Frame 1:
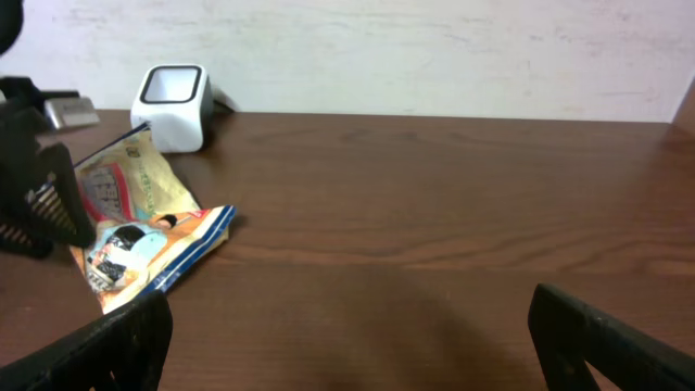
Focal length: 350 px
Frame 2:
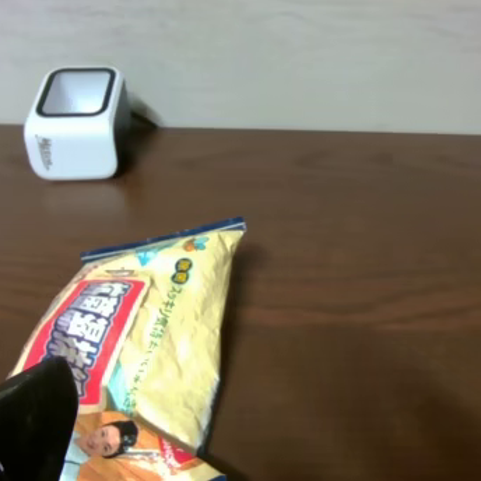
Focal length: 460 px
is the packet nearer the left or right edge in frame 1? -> left
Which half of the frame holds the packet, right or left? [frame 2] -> left
